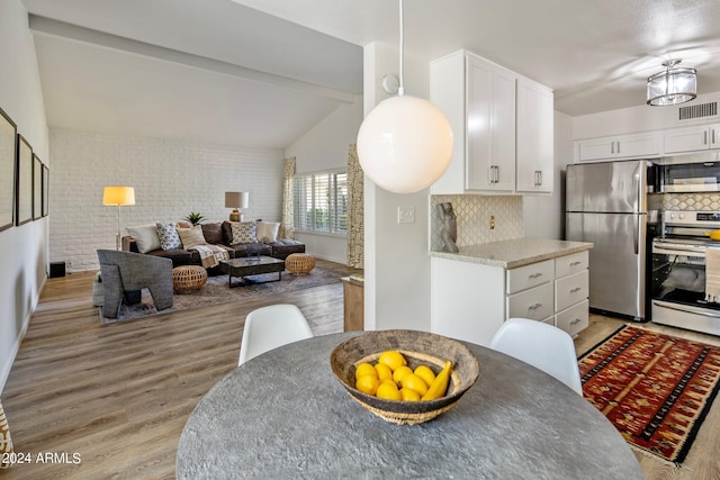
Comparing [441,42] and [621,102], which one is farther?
[621,102]

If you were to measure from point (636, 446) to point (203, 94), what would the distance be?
6.75 m

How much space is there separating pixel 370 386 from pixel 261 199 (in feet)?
27.5

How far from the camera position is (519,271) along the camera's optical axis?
257 centimetres

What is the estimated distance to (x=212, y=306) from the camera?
4.48m

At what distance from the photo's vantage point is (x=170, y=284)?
14.0 feet

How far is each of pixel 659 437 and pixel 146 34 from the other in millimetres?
5630

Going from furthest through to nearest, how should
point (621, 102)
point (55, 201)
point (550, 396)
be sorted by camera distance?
1. point (55, 201)
2. point (621, 102)
3. point (550, 396)

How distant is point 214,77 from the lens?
18.6ft

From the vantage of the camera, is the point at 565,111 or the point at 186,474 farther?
the point at 565,111

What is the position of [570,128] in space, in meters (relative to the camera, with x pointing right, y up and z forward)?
(2.62, 1.38, 4.65)

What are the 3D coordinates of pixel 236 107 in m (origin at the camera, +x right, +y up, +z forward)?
(-2.20, 2.37, 6.70)

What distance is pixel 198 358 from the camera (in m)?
2.99

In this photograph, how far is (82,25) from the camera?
4109 mm

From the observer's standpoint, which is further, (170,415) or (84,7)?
(84,7)

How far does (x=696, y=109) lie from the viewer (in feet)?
12.3

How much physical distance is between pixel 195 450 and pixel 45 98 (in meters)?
6.86

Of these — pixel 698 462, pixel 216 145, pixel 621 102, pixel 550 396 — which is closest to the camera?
pixel 550 396

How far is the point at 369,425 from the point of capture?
93cm

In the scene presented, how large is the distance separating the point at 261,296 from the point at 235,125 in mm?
4025

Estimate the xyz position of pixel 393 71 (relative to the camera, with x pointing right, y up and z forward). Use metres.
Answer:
(0.22, 1.14, 2.52)

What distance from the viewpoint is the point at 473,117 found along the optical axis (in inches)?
106

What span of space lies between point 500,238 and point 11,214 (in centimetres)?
406
